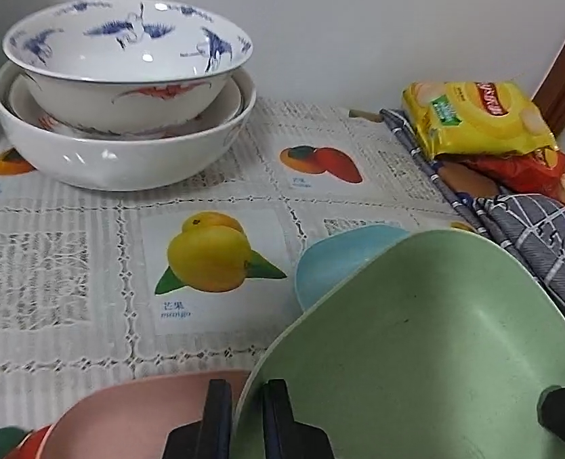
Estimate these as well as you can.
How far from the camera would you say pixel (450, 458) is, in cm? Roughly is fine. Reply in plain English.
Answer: As far as I can tell, pixel (450, 458) is 14 centimeters from the camera.
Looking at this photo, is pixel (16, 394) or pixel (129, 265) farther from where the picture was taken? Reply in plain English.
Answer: Between pixel (16, 394) and pixel (129, 265), the object deeper in the scene is pixel (129, 265).
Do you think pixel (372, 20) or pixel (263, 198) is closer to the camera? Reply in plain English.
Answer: In the comparison between pixel (372, 20) and pixel (263, 198), the closer to the camera is pixel (263, 198).
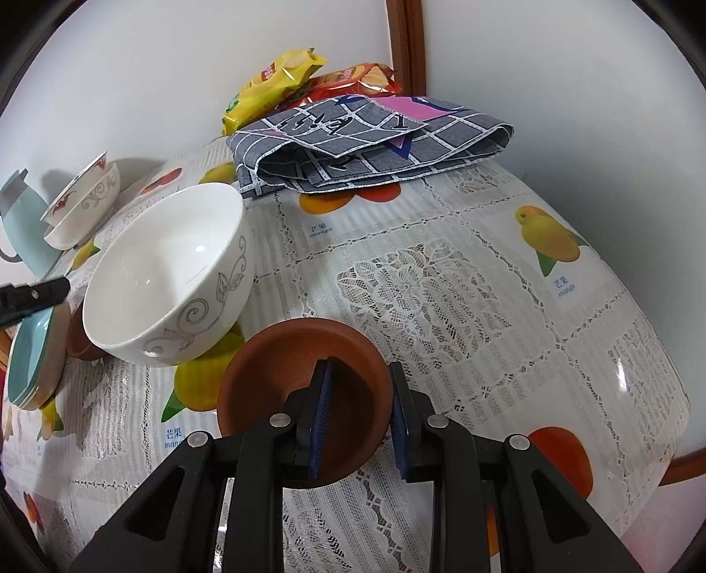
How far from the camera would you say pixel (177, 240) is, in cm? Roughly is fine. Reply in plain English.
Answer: As far as I can tell, pixel (177, 240) is 16 centimeters from the camera.
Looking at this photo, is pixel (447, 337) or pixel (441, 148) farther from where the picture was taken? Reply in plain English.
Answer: Between pixel (447, 337) and pixel (441, 148), the object deeper in the scene is pixel (441, 148).
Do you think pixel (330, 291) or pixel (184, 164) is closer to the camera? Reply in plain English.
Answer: In the comparison between pixel (330, 291) and pixel (184, 164), the closer to the camera is pixel (330, 291).
